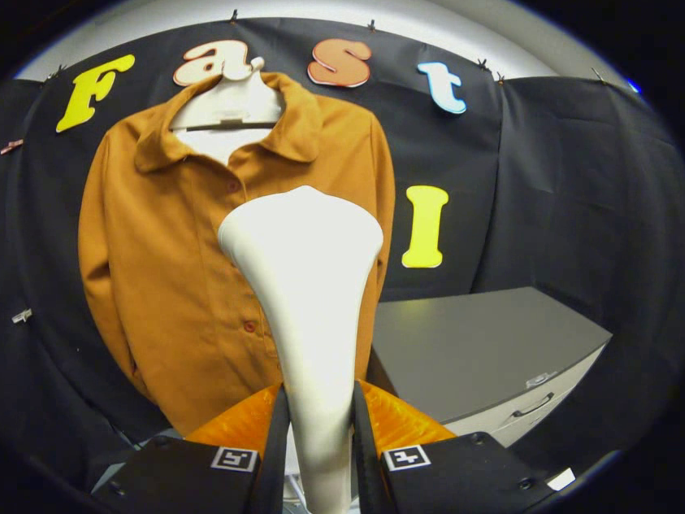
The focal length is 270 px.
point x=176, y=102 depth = 22 cm
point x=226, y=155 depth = 27 cm
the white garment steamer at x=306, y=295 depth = 12 cm
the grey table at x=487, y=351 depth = 35 cm
